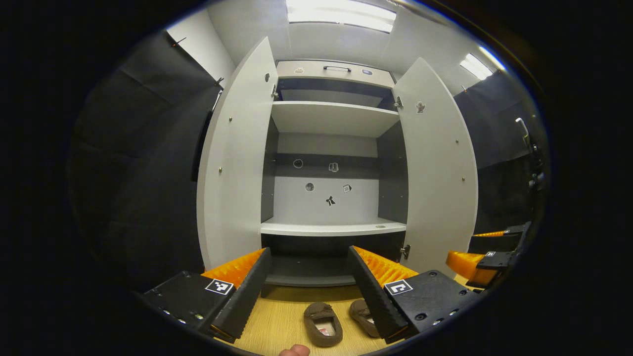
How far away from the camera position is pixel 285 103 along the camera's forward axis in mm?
480

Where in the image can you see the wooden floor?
(282, 316)

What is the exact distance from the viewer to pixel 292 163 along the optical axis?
28.76 inches

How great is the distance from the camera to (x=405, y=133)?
46.1 centimetres

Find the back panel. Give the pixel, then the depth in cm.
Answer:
(326, 198), 73.6 cm

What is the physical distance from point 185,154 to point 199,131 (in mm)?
208

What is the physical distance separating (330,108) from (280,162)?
0.37m

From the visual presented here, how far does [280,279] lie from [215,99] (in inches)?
50.88

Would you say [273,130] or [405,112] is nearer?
[405,112]

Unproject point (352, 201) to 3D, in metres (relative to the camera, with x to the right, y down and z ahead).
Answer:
(0.181, 0.121, 0.742)

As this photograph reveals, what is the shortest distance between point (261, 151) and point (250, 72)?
252 mm

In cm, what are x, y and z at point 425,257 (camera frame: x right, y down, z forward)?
(29.8, 23.9, 29.6)

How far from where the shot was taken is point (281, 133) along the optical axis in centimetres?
72.8

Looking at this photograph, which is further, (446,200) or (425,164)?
(425,164)

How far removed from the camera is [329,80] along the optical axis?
1.690 feet

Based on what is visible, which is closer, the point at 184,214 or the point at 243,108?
the point at 243,108

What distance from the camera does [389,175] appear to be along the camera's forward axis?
2.014 ft

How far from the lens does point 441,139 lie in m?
0.28

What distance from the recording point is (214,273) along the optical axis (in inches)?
3.13
